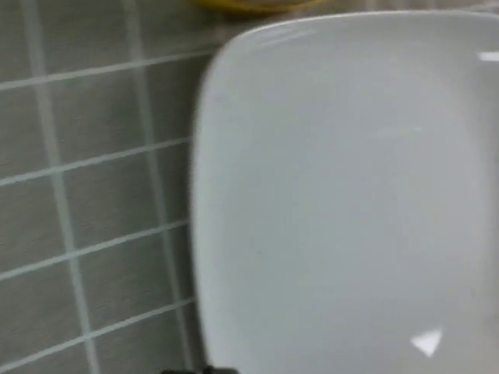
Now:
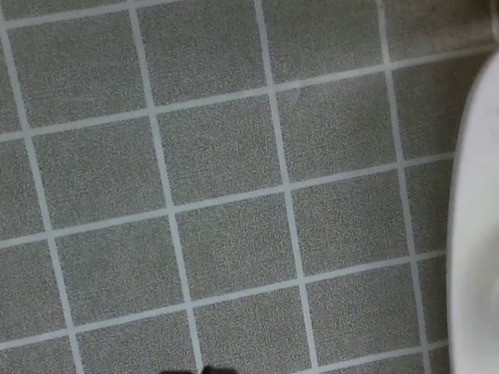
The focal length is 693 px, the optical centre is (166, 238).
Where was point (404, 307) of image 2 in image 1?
[161, 272]
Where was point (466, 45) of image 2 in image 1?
[198, 48]
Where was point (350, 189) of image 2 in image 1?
[110, 171]
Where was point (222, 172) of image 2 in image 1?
out of view
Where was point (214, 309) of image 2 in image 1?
out of view
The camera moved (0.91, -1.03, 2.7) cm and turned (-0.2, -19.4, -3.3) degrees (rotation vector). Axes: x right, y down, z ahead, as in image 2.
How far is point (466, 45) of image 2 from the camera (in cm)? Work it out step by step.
Match in image 1: (198, 48)
Lens distortion: small
Without the rotation = (198, 48) rotated by (0.2, 19.4, 3.3) degrees = (459, 39)
Disparity in x = 459 - 466 = -7 px, too small to triangulate
Depth ≈ 28.1 cm
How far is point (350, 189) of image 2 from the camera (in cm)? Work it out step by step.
Match in image 1: (110, 171)
Lens distortion: small
Without the rotation = (110, 171) rotated by (0.2, 19.4, 3.3) degrees = (353, 170)
Disparity in y = 170 - 189 = -19 px
Pixels from centre = 170 - 238 = -68 px
Depth = (focal length * move down - pixels from centre * move ahead) / disparity = (693 * (-1.03) - (-68) * 2.7) / (-19) = (-713.79 - (-183.6)) / (-19) = -530.19 / (-19) = 27.9 cm
